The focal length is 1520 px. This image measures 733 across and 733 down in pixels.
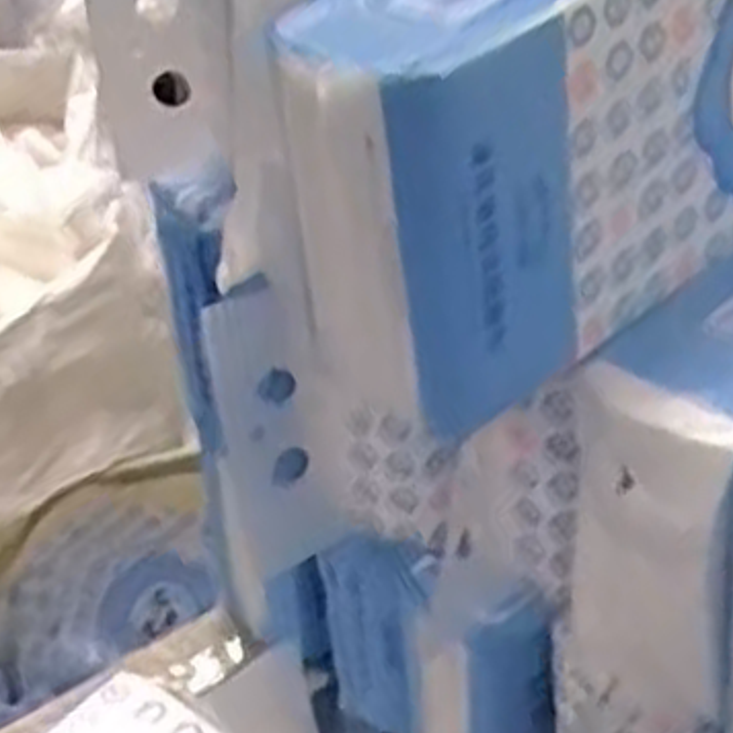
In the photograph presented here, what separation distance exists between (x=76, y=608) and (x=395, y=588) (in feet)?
1.383

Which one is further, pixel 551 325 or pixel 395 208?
pixel 551 325

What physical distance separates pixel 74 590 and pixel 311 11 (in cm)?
68.0

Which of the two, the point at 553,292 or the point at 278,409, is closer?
the point at 553,292

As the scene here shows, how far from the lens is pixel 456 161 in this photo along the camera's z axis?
0.515 metres

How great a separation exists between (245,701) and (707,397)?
0.272 metres

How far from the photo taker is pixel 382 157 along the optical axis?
0.508 meters

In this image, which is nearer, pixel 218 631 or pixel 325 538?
pixel 325 538

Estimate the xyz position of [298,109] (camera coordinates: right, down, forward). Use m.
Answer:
(-0.023, -0.089, 0.522)

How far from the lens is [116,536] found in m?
1.149

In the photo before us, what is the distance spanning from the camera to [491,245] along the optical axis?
546mm

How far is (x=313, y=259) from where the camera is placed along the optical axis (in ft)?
1.900

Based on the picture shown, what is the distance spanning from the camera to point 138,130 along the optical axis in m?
0.740

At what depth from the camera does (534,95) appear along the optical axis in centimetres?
53.1

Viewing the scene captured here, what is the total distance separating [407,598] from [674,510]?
8.79 inches

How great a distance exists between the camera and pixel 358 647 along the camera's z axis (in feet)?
2.706

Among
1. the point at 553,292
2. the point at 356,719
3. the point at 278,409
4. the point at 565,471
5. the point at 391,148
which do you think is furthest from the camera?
the point at 356,719

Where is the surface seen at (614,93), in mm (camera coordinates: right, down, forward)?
(92, -102, 565)

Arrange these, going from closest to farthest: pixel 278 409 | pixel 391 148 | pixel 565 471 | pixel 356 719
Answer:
pixel 391 148 < pixel 565 471 < pixel 278 409 < pixel 356 719

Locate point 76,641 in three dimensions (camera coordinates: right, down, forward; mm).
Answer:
(-215, 204, 1124)

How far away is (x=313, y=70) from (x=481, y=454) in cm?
22.4

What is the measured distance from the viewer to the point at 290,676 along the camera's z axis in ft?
2.374

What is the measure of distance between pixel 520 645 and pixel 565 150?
272 mm
